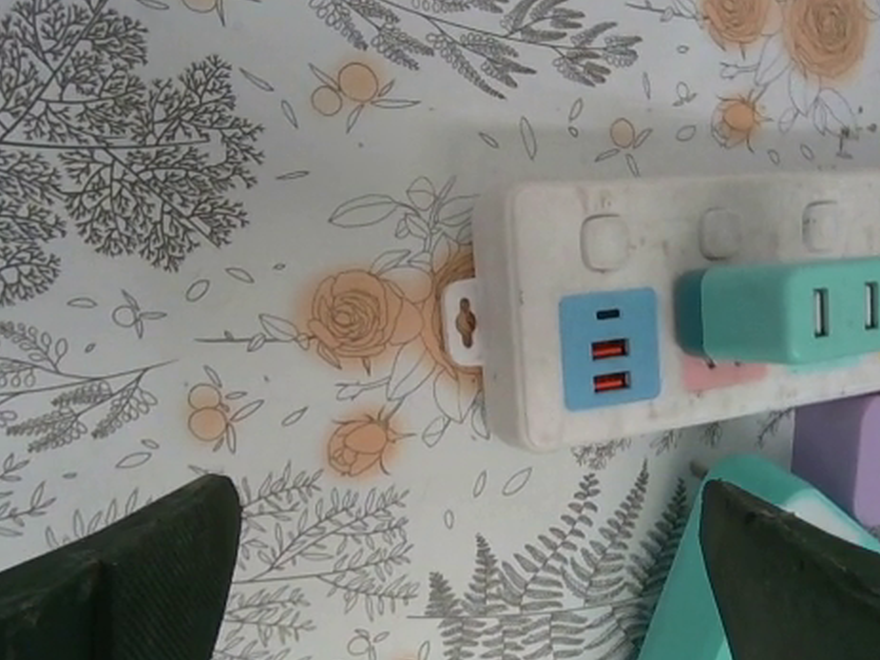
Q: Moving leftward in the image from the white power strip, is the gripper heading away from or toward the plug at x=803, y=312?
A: Away from.
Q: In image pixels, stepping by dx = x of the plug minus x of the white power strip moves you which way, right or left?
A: Right.
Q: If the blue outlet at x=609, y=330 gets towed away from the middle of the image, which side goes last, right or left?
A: Left.
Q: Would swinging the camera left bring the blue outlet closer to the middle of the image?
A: No.
